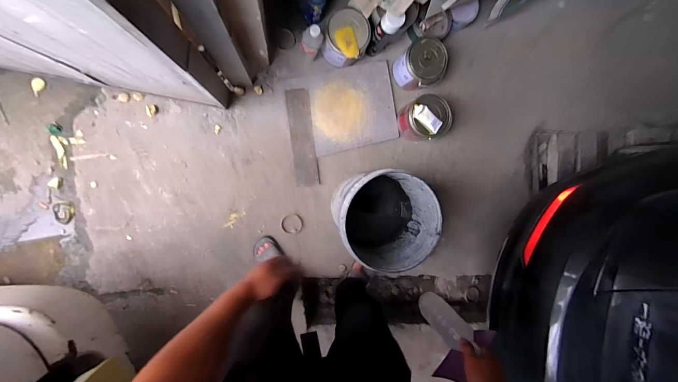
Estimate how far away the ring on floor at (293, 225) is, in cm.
121.0
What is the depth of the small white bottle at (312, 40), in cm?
107.0
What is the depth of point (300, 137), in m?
1.177
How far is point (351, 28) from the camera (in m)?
1.034
